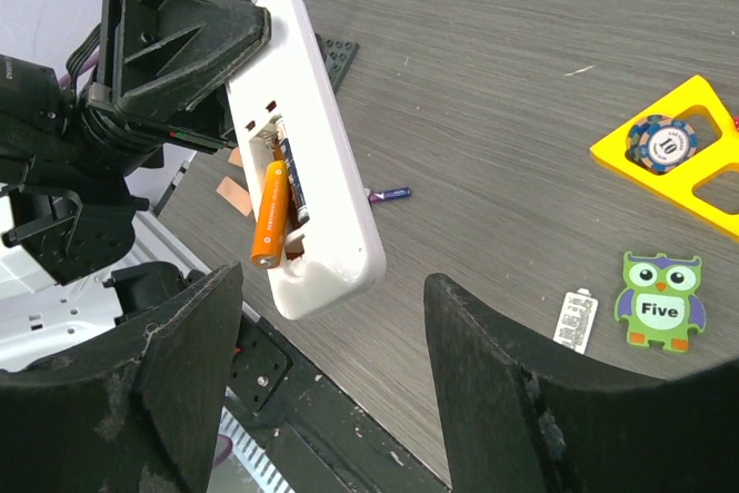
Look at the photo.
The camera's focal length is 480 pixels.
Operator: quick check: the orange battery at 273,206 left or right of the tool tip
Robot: left
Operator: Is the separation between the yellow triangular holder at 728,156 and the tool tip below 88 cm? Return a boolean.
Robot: true
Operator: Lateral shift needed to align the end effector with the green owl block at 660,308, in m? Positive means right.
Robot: 0.231
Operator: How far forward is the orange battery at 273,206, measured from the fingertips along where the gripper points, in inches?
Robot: 1.4
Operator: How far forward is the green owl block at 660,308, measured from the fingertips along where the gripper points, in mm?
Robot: 90
